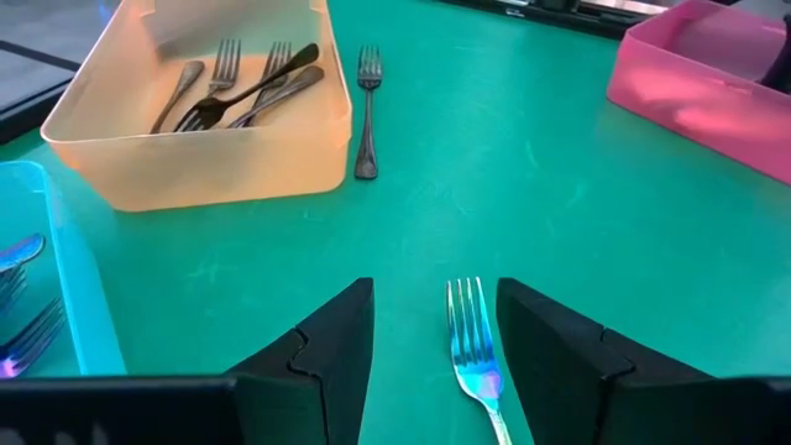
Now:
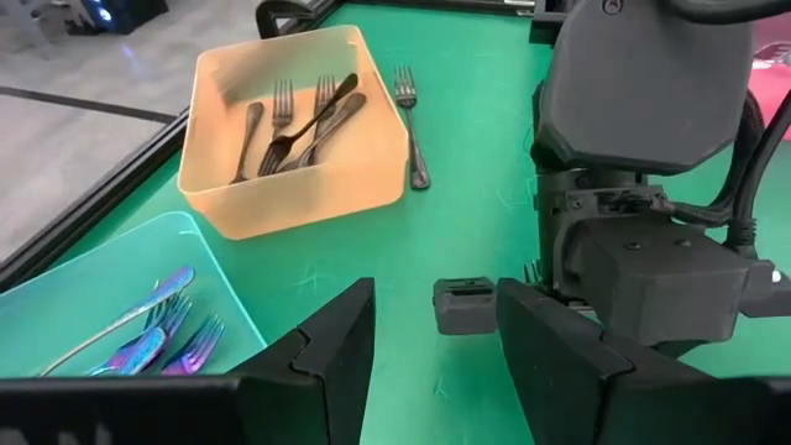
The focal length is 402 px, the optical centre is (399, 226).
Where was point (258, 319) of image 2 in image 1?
[125, 315]
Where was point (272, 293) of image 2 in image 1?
[155, 283]
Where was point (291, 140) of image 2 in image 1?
[224, 105]
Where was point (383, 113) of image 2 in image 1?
[336, 90]
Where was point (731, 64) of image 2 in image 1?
moved
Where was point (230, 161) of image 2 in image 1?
[146, 121]
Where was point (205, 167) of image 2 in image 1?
[104, 119]
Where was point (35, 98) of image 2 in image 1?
out of view
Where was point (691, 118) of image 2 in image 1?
moved
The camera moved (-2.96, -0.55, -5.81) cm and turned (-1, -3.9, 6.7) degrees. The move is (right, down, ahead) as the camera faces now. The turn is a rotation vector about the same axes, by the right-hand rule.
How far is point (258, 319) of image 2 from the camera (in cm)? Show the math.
Same point in image 1: (125, 315)
Lens distortion: small
Corrected for the turn = (125, 315) rotated by (1, 3.9, -6.7) degrees = (175, 333)
Parallax in x = 175 - 258 = -83 px
Pixels from centre = 175 - 399 = -224 px
Depth = (focal length * move right - pixels from centre * move ahead) / parallax = (402 * (-2.96) - (-224) * (-5.81)) / (-83) = (-1189.92 - 1301.44) / (-83) = -2491.36 / (-83) = 30.0 cm
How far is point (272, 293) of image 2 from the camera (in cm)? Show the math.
Same point in image 1: (155, 283)
Lens distortion: small
Corrected for the turn = (155, 283) rotated by (1, 3.9, -6.7) degrees = (199, 299)
Parallax in x = 199 - 272 = -73 px
Pixels from centre = 199 - 399 = -200 px
Depth = (focal length * move right - pixels from centre * move ahead) / parallax = (402 * (-2.96) - (-200) * (-5.81)) / (-73) = (-1189.92 - 1162) / (-73) = -2351.92 / (-73) = 32.2 cm
